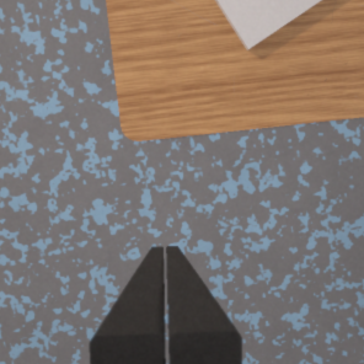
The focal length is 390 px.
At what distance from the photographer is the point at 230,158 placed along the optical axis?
0.264 metres

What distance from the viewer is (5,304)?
0.909 feet

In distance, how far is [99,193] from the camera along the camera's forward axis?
265mm

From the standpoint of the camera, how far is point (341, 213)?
0.903 feet

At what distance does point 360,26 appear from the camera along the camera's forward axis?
250mm
